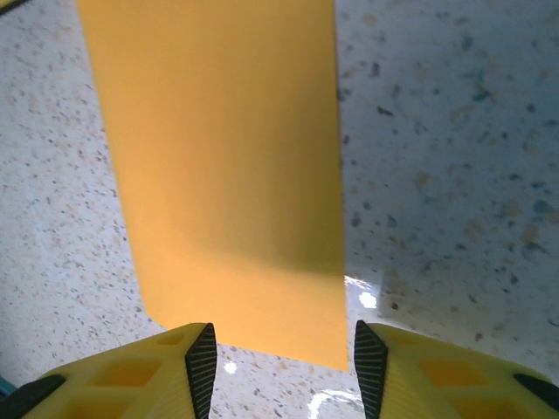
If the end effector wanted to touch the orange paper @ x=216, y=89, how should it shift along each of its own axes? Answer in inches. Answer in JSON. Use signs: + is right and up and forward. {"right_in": -0.9, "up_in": 2.3, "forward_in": 1.8}
